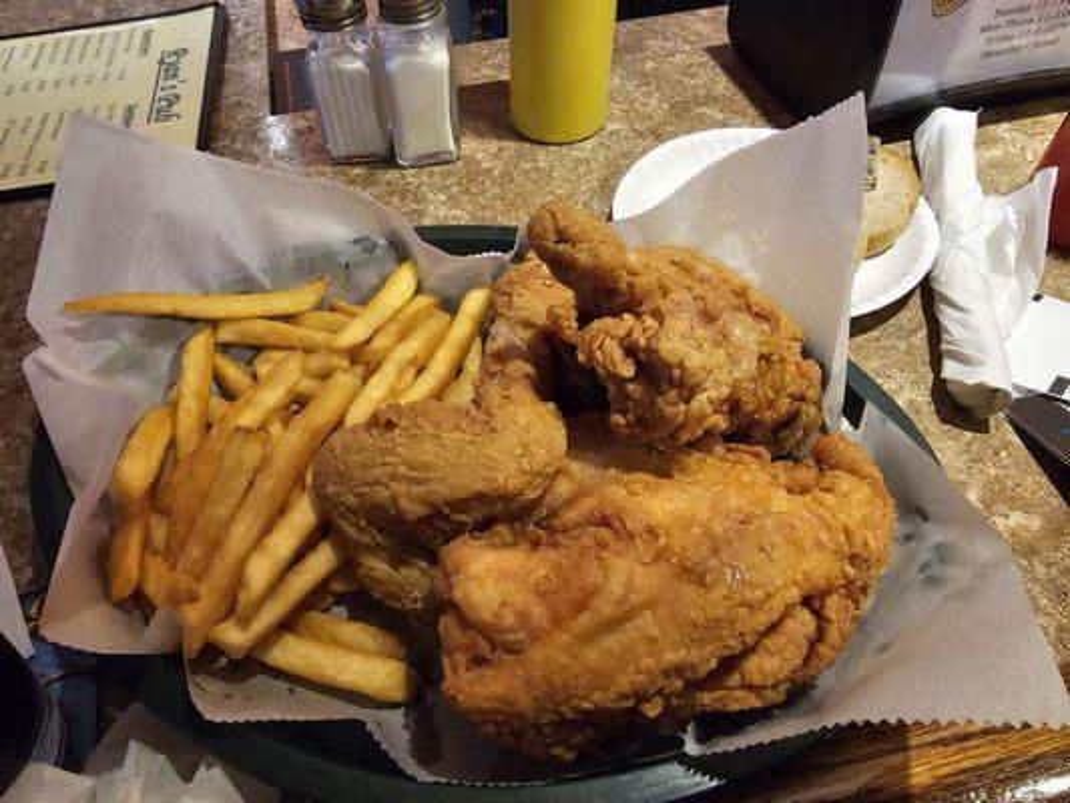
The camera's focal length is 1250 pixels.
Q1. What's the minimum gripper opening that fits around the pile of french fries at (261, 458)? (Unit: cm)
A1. Probably around 12.2 cm.

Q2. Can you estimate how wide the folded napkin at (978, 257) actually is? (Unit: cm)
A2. Best guess: 4.8 cm.

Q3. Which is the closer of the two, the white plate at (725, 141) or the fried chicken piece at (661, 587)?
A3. It looks like the fried chicken piece is nearer.

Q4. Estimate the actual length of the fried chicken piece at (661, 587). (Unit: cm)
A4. close to 13.0 cm

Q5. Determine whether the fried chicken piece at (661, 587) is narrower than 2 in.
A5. no

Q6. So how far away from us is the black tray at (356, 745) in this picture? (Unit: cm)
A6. It's about 37.8 cm away.

